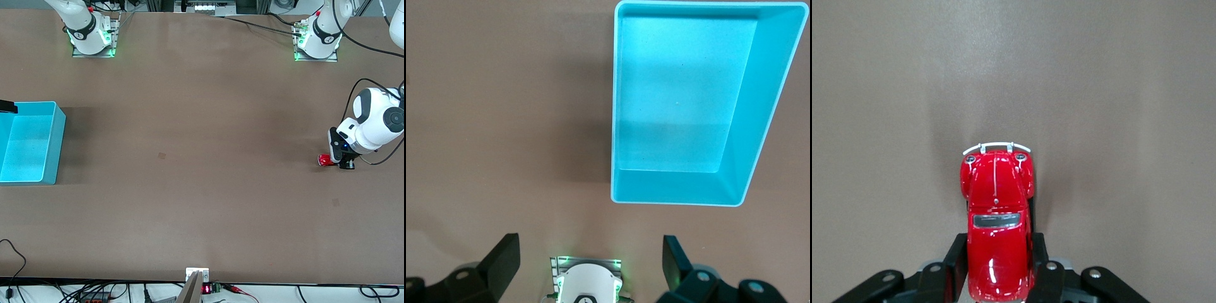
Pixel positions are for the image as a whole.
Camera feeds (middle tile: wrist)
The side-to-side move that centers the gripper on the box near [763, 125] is 253 mm to the right.
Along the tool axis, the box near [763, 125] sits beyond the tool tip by 224 mm.
